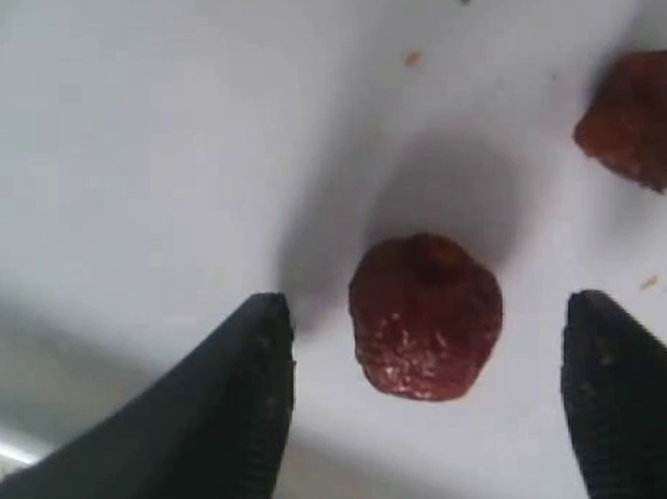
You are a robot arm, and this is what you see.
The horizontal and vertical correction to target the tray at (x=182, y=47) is 40 mm to the left and 49 mm up.
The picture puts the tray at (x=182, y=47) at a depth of 114 mm.
